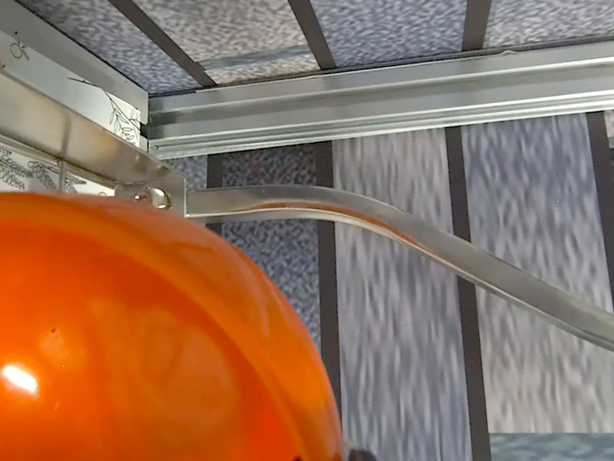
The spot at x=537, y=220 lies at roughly 33 cm from the camera.
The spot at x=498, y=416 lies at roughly 32 cm from the camera.
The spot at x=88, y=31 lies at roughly 28 cm from the camera.
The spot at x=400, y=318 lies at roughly 34 cm from the camera.
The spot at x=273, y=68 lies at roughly 33 cm from the camera.
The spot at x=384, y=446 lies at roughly 34 cm from the camera.
